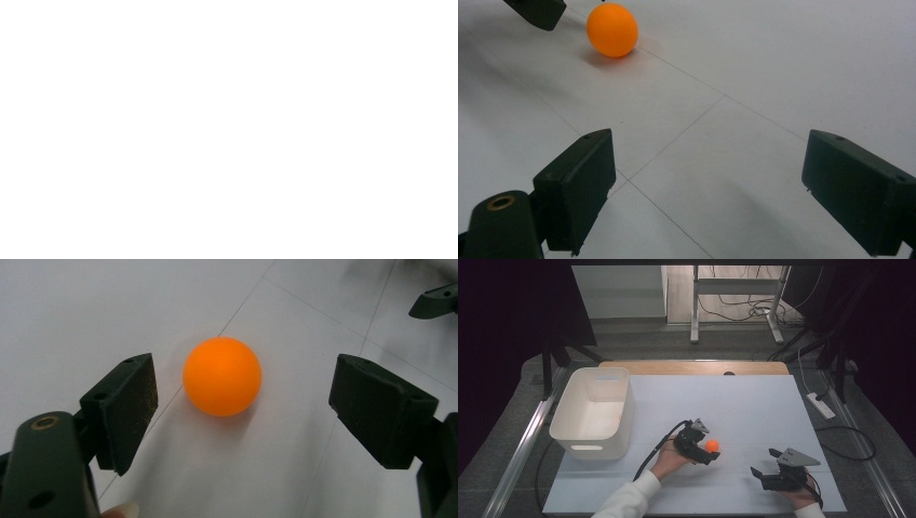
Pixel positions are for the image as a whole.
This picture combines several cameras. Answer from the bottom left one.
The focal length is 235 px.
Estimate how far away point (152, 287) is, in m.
0.16
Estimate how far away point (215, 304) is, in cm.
16.3
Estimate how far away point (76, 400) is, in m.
0.12
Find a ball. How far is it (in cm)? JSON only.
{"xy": [223, 376], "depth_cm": 10.3}
